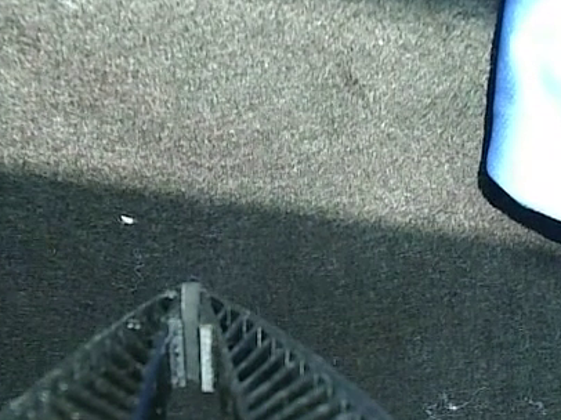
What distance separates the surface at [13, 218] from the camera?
Close to 19.0 centimetres.
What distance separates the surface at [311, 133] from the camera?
Close to 18.7 centimetres.
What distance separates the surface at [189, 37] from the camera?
Close to 17.4 centimetres.
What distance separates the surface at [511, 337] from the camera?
Close to 21.6 centimetres.
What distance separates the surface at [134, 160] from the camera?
Close to 18.6 centimetres.
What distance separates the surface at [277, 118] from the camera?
Close to 18.4 centimetres.
